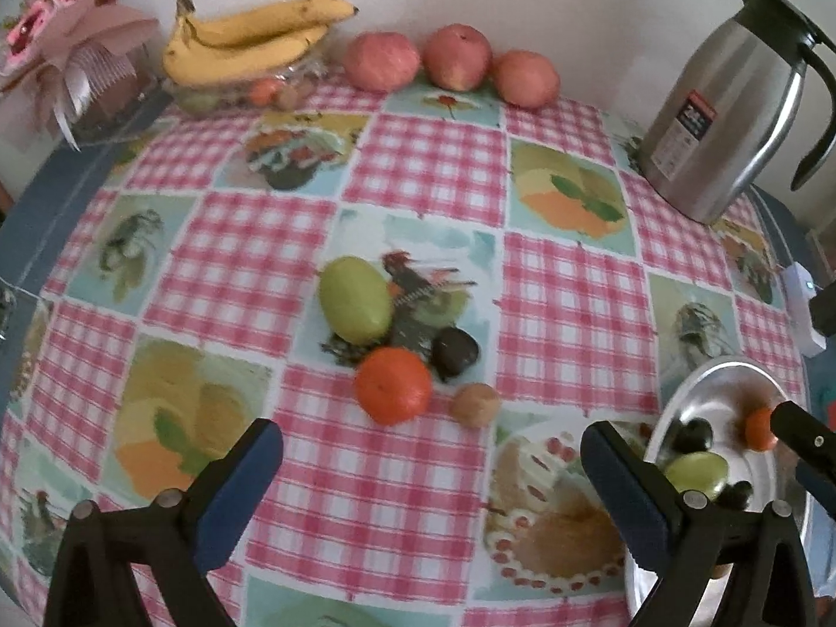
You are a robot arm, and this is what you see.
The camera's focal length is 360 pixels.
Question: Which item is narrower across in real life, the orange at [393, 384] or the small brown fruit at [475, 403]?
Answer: the small brown fruit

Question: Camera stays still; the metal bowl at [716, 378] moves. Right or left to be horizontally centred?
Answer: left

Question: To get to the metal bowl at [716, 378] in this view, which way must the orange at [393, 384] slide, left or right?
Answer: right

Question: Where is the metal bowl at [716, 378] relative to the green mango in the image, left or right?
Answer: right

